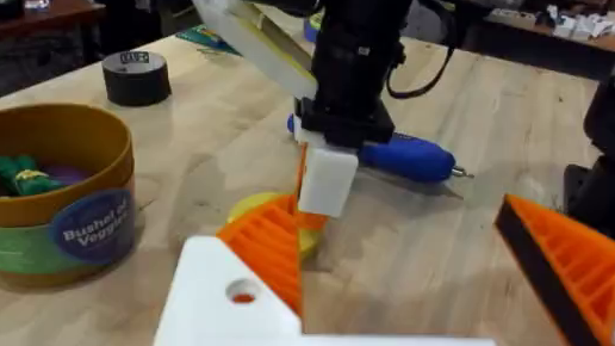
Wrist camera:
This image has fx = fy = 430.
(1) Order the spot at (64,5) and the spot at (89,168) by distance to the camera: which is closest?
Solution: the spot at (89,168)
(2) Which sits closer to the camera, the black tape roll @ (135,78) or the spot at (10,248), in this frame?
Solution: the spot at (10,248)
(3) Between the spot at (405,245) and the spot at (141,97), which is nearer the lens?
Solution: the spot at (405,245)
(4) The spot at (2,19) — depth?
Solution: 1108 mm
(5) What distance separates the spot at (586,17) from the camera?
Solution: 1712 mm
